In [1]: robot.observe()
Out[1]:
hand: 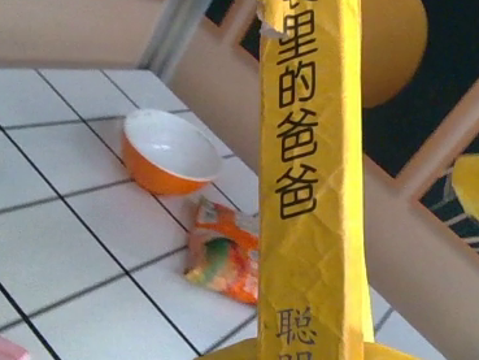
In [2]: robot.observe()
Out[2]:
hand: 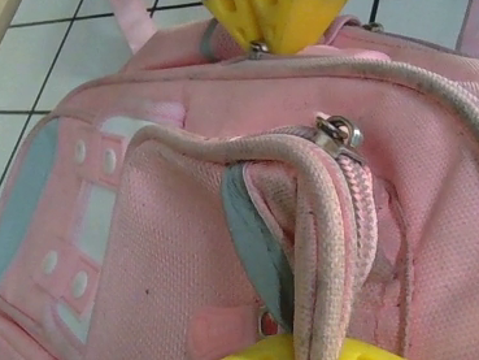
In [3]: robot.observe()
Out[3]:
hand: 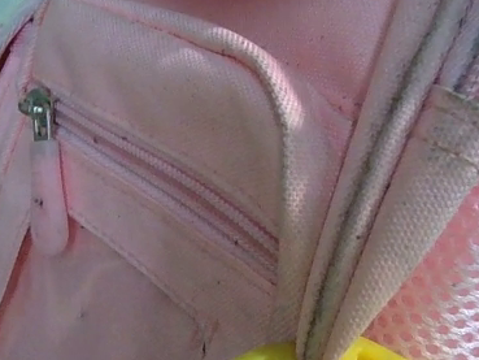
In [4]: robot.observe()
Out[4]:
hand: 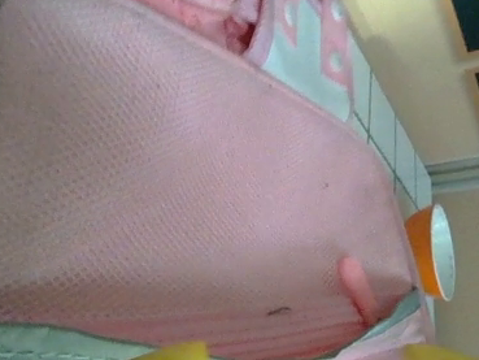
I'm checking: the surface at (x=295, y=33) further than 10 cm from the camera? yes
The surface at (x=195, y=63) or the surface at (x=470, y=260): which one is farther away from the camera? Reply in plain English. Out of the surface at (x=195, y=63) and the surface at (x=470, y=260), the one further from the camera is the surface at (x=470, y=260).
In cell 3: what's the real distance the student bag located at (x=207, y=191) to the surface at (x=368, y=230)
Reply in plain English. A string stretched from the student bag located at (x=207, y=191) to the surface at (x=368, y=230) would measure 3.9 cm.
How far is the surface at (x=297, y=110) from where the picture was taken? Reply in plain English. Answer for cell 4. The z-distance from the camera to the surface at (x=297, y=110) is 24.2 cm.
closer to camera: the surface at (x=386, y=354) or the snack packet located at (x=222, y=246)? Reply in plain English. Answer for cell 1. Depth-wise, of the surface at (x=386, y=354) and the snack packet located at (x=222, y=246), the nearer is the surface at (x=386, y=354).
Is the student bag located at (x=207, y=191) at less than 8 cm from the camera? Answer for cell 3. no
